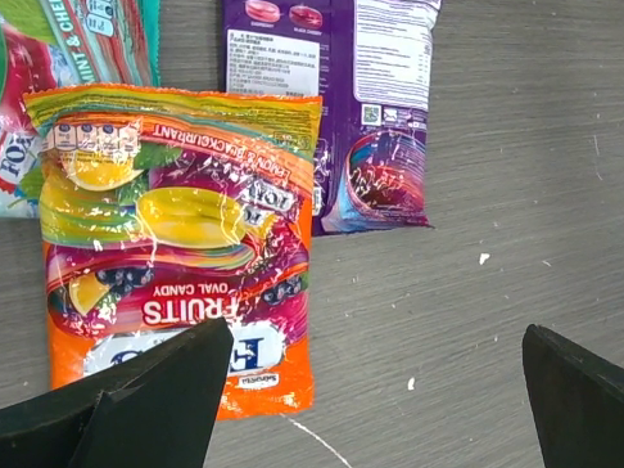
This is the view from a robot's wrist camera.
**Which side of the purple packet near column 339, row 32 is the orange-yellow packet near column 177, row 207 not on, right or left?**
right

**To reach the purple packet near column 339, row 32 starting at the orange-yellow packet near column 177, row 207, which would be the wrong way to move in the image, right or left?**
left

